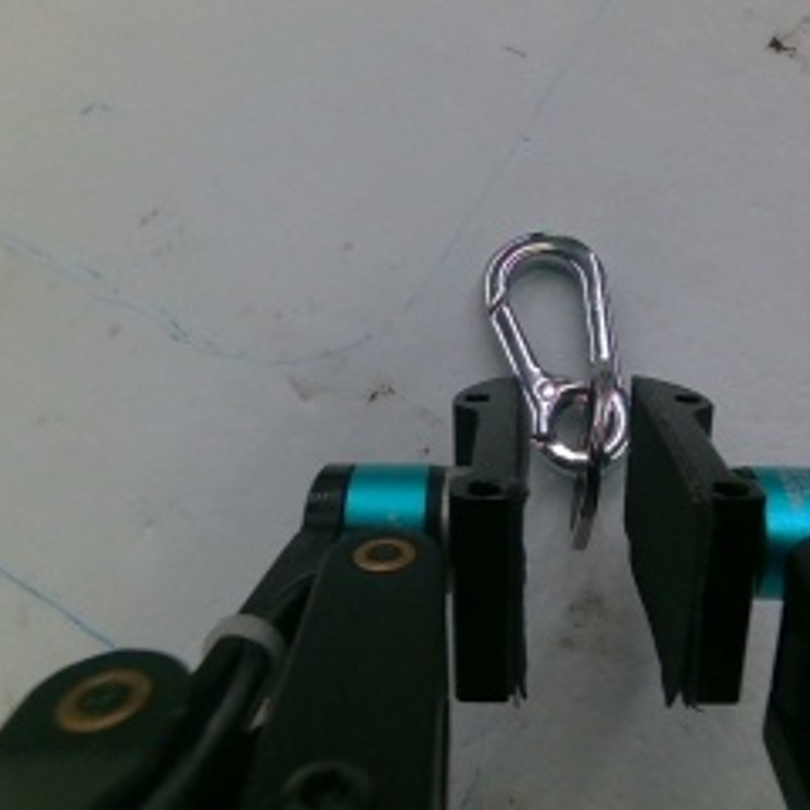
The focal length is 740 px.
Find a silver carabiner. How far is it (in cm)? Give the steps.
Location: (538, 251)
Endpoints: (512, 365), (611, 346)
Span in the image = sqrt((611 - 512)^2 + (365 - 346)^2) = 101 px
True span ≈ 1.9 cm
Depth = focal length * true span / span in the image = 740 * 1.9 / 101 = 13.9 cm
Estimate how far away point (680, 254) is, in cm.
14.4
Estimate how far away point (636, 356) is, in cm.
13.8
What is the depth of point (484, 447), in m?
0.084
